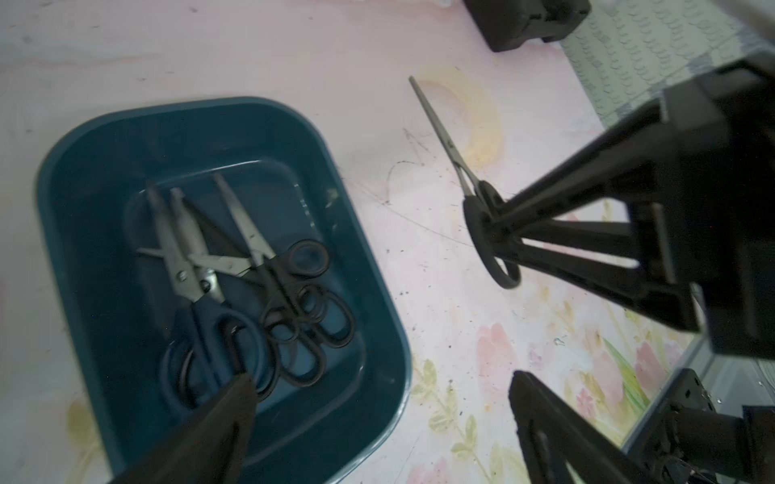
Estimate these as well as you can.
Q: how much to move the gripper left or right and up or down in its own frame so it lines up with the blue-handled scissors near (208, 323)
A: The in-plane displacement from the gripper axis to the blue-handled scissors near (208, 323) amounts to 5.1 in left and 2.2 in down.
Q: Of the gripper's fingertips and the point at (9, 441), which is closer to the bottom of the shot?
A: The point at (9, 441) is closer to the bottom edge than the gripper's fingertips.
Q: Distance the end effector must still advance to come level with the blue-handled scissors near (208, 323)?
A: Something like 3.5 in.
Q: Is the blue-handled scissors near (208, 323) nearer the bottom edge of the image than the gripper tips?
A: No.
